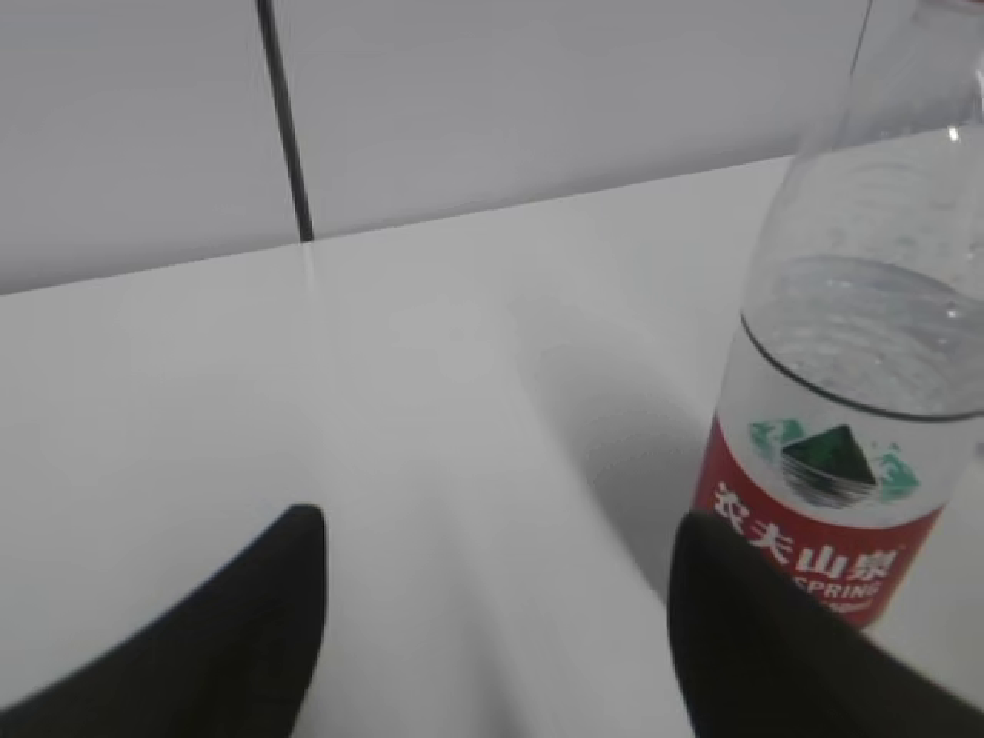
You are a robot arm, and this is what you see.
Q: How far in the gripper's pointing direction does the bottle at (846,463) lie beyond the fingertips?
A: Looks like 5.2 cm.
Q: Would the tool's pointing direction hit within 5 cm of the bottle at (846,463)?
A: No.
